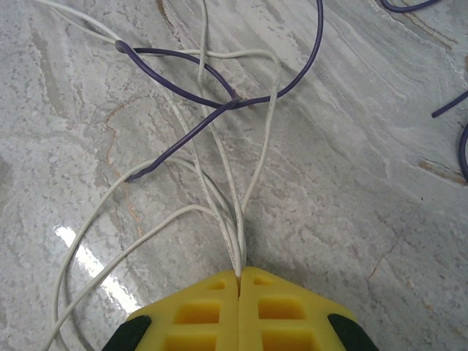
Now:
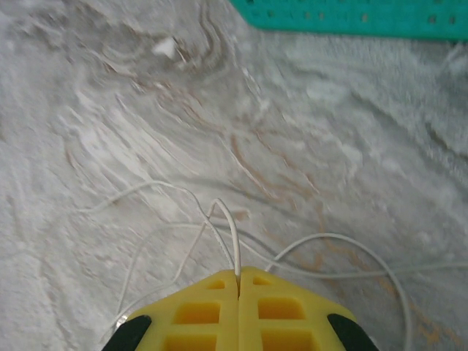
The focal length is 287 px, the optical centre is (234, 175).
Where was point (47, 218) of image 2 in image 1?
[115, 92]
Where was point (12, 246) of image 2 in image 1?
[42, 120]
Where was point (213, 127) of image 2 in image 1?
[435, 33]
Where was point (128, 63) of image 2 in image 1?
out of view
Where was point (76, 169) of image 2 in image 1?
[175, 27]
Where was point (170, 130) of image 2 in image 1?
[358, 16]
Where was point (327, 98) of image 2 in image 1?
out of view
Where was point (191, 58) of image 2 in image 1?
out of view
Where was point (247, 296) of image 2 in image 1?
on the gripper
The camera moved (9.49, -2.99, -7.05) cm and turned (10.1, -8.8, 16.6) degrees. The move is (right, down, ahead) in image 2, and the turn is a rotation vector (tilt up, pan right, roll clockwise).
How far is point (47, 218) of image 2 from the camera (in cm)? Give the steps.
In image 1: (115, 92)
Lens distortion: small
With the camera's turn undone = (115, 92) rotated by (-10.1, 8.8, -16.6) degrees = (156, 175)
Shift in x = 156 - 47 = 109 px
Pixels from centre = 156 - 234 = -78 px
Depth = (focal length × move right - pixels from centre × move ahead) / shift = (287 × 9.49 - (-78) × (-7.05)) / 109 = (2723.63 - 549.9) / 109 = 2173.73 / 109 = 19.9 cm
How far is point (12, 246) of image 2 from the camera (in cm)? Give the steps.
In image 1: (42, 120)
Lens distortion: small
With the camera's turn undone = (42, 120) rotated by (-10.1, 8.8, -16.6) degrees = (100, 219)
Shift in x = 100 - 12 = 88 px
Pixels from centre = 100 - 234 = -134 px
Depth = (focal length × move right - pixels from centre × move ahead) / shift = (287 × 9.49 - (-134) × (-7.05)) / 88 = (2723.63 - 944.7) / 88 = 1778.93 / 88 = 20.2 cm
